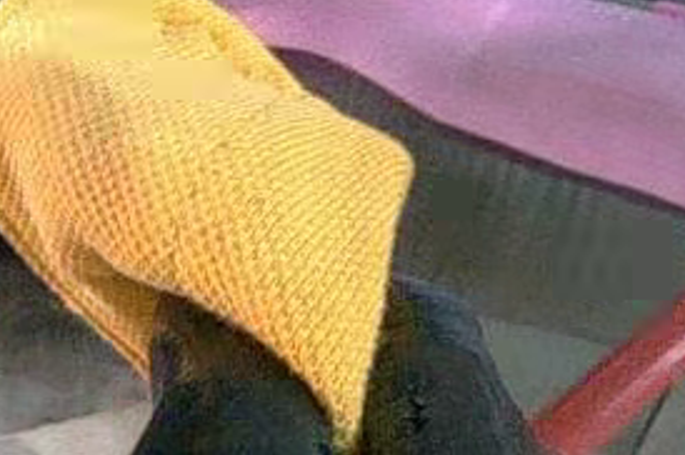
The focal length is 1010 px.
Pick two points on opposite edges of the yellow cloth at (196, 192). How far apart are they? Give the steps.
Physical size ≈ 3.1 cm
Endpoints: (96, 324), (287, 74)
Size in the image = √((287 − 96)² + (324 − 74)²) = 315 px
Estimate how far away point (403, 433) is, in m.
0.068
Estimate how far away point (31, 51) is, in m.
0.103
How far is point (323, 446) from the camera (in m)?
0.068
